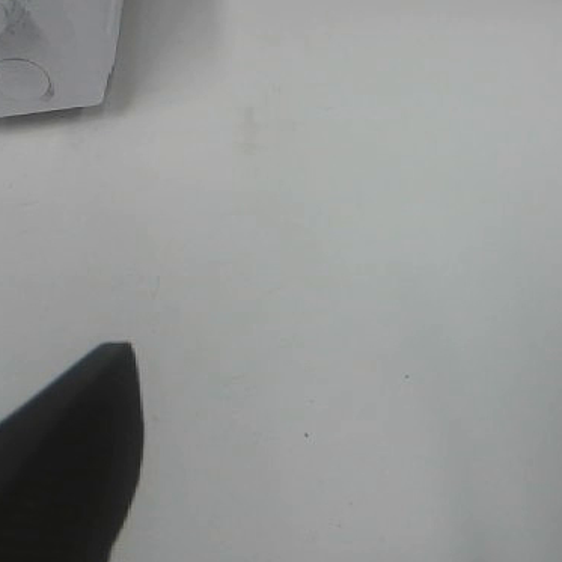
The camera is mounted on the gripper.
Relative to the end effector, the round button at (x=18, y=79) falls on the left.
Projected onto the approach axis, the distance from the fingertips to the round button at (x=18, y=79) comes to 15.3in.
